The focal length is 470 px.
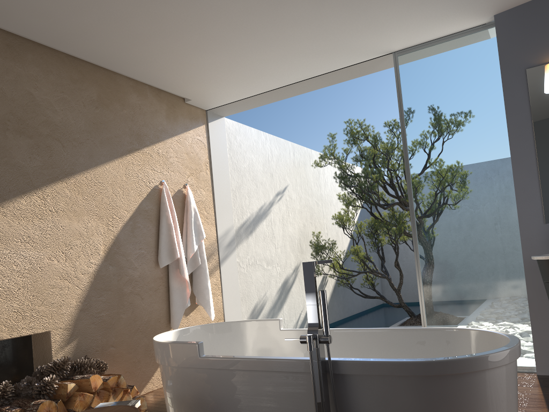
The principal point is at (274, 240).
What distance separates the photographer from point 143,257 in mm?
4568

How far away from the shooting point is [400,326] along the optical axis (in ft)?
23.4

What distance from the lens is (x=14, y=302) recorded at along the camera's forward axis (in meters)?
3.44

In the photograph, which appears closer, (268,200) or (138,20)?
(138,20)

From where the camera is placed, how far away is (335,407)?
2099 mm

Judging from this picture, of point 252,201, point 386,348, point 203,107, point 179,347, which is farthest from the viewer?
point 252,201

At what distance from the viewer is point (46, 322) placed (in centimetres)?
364

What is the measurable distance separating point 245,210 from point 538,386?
3840mm

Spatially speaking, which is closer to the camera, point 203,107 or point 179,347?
point 179,347

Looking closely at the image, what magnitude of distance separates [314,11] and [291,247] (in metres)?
3.99

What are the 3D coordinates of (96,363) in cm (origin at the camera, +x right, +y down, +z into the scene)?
(-140, 97, 375)

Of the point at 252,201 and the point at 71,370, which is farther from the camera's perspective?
the point at 252,201

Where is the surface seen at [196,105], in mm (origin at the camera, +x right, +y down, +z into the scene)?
(-903, -1556, 5490)

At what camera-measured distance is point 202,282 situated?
5.08 meters

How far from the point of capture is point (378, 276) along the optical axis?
7.42m

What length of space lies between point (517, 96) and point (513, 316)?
183 centimetres

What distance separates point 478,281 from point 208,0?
10.4ft

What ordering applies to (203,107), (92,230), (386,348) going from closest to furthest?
(386,348), (92,230), (203,107)

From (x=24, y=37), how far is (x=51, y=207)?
135 cm

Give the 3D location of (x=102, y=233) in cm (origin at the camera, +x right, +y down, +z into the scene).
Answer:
(-152, -6, 419)

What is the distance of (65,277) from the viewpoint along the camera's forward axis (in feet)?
12.5

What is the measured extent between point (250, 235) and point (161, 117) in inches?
77.0

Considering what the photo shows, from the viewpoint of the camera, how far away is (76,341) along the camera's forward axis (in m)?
3.85
